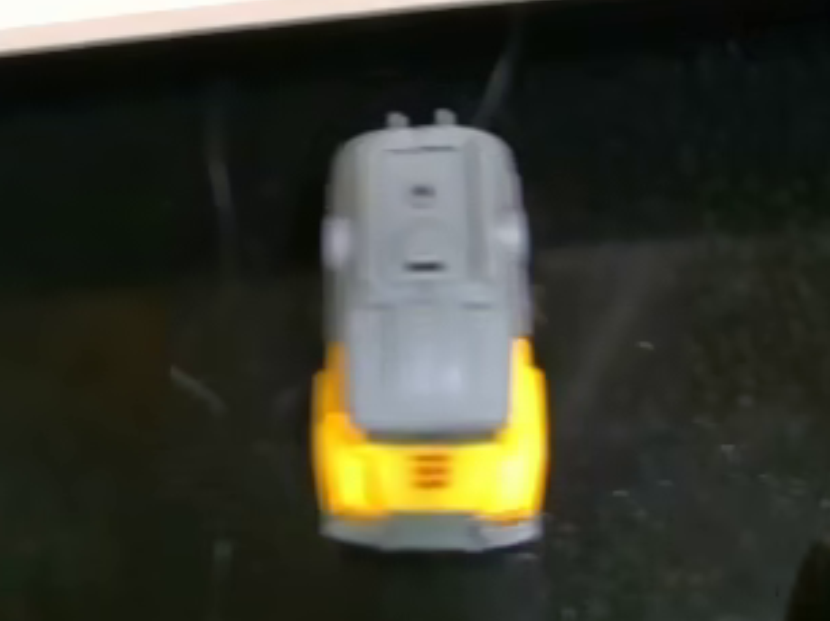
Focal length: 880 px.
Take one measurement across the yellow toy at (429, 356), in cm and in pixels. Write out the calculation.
True size ≈ 10.7 cm
Endpoints: (429, 128), (429, 549)
Size in the image = 549 − 128 = 421 px
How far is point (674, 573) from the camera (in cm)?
24.1
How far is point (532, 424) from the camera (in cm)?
21.7
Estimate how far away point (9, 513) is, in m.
0.27
